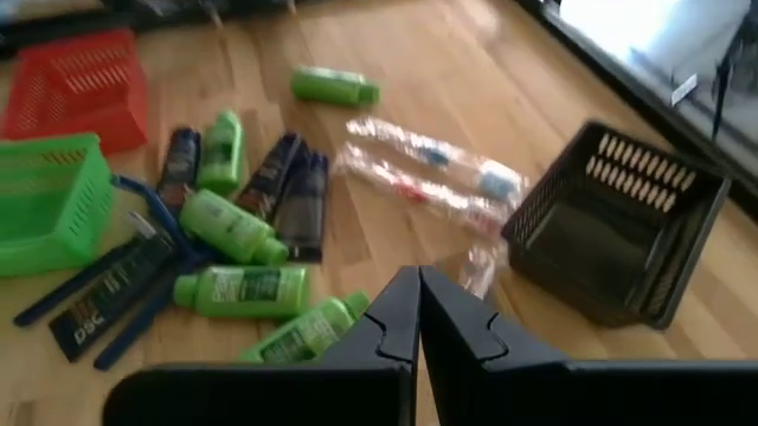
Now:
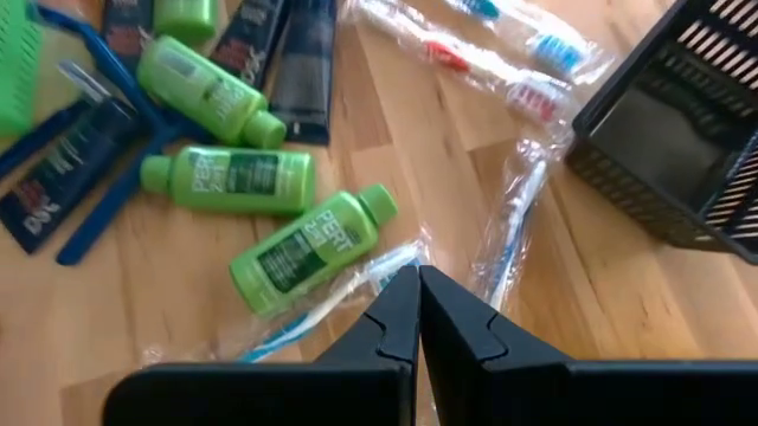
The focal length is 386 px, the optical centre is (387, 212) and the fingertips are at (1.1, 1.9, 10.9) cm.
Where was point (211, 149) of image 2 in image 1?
[229, 268]
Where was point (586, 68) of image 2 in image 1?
[519, 194]
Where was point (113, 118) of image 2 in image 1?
[157, 249]
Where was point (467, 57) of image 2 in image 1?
[426, 193]
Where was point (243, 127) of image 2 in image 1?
[255, 250]
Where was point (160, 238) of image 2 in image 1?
[180, 343]
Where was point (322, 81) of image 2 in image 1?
[317, 215]
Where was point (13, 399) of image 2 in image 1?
out of view
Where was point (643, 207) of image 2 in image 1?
[574, 296]
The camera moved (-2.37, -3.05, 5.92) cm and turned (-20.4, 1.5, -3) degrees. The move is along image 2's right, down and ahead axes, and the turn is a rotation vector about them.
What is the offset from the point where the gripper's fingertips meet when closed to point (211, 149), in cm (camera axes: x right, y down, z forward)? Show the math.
In image 1: (229, 268)
Lens distortion: small
Without the rotation = (229, 268) rotated by (20.4, -1.5, 3) degrees = (215, 120)
Parallax in y = 120 - 149 = -29 px
Pixels from centre = 120 - 212 = -92 px
Depth = (focal length × move down - pixels from centre × move ahead) / parallax = (386 × (-3.05) - (-92) × 5.92) / (-29) = (-1177.3 - (-544.64)) / (-29) = -632.66 / (-29) = 21.8 cm
Right of the camera = (x - centre x) × depth / focal length = (211 - 387) × 21.8 / 386 = -9.9 cm
Down from the camera = (y - centre y) × depth / focal length = (149 - 212) × 21.8 / 386 = -3.6 cm
Offset = (right, down, depth) - fingertips = (-9.9, -3.6, 21.8) - (1.1, 1.9, 10.9) = (-11.0, -5.5, 10.9) cm
Between the fingers? no
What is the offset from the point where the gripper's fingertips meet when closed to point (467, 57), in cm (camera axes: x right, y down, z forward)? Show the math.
In image 1: (426, 193)
Lens distortion: small
Without the rotation = (426, 193) rotated by (20.4, -1.5, 3) degrees = (423, 49)
Parallax in x = 423 - 467 = -44 px
Pixels from centre = 423 - 387 = 36 px
Depth = (focal length × move right - pixels from centre × move ahead) / parallax = (386 × (-2.37) - 36 × 5.92) / (-44) = (-914.82 - 213.12) / (-44) = -1127.94 / (-44) = 25.6 cm
Right of the camera = (x - centre x) × depth / focal length = (467 - 387) × 25.6 / 386 = 5.3 cm
Down from the camera = (y - centre y) × depth / focal length = (57 - 212) × 25.6 / 386 = -10.3 cm
Offset = (right, down, depth) - fingertips = (5.3, -10.3, 25.6) - (1.1, 1.9, 10.9) = (4.2, -12.2, 14.7) cm
Between the fingers? no
